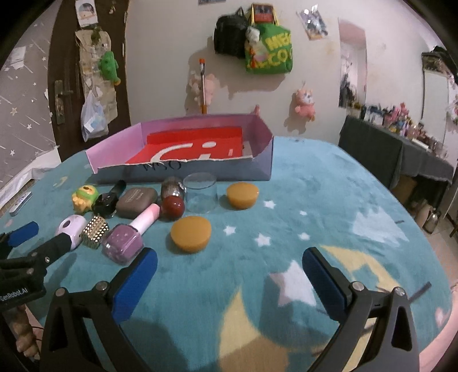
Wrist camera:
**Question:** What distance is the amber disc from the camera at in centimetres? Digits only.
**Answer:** 14.9

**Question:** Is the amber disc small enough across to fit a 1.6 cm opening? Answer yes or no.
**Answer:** no

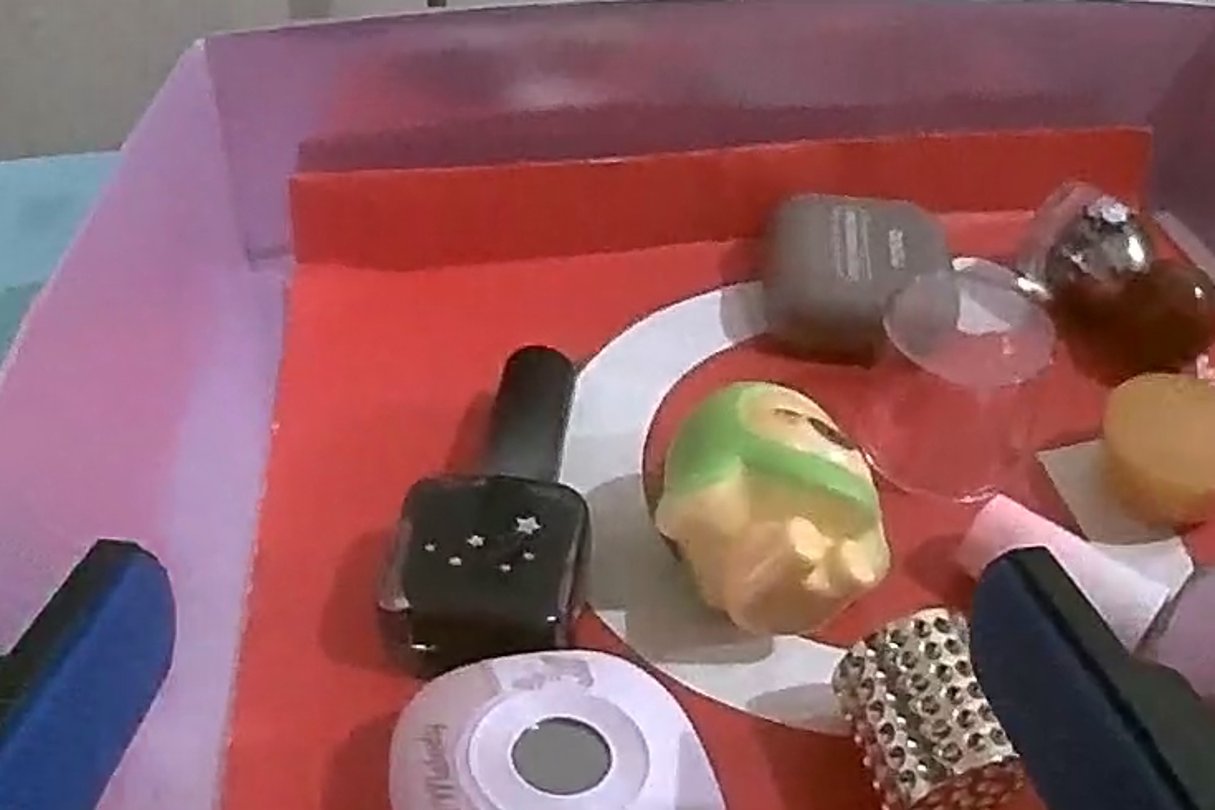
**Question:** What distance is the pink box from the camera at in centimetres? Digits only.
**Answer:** 14.5

